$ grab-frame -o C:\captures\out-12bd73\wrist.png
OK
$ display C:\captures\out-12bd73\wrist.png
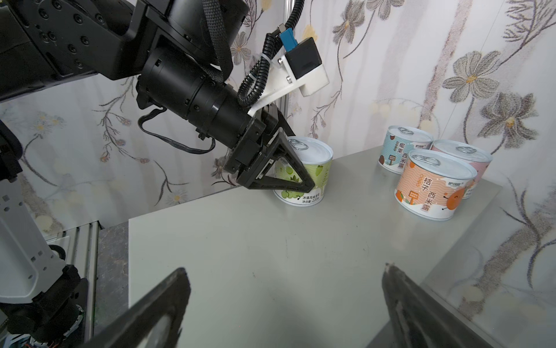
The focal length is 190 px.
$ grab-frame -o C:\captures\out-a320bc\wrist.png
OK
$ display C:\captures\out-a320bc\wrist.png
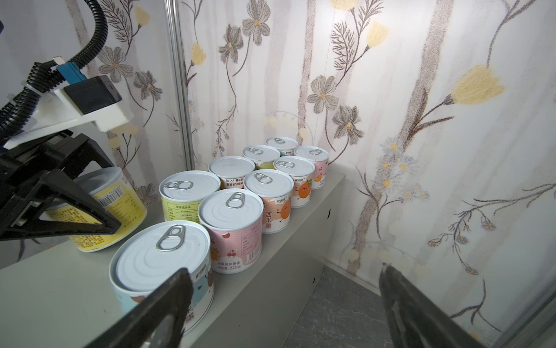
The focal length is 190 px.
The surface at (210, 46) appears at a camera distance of 706 millimetres.
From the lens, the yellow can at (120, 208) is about 226 millimetres away.
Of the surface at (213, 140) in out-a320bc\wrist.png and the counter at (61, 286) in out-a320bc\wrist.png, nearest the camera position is the counter at (61, 286) in out-a320bc\wrist.png.
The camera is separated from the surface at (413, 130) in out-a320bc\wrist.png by 481 millimetres.
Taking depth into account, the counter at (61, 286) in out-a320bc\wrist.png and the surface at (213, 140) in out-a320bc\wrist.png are 697 millimetres apart.
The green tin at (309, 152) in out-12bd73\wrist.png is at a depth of 251 millimetres.
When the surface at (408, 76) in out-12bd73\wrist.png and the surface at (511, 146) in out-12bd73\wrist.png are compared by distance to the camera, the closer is the surface at (511, 146) in out-12bd73\wrist.png.
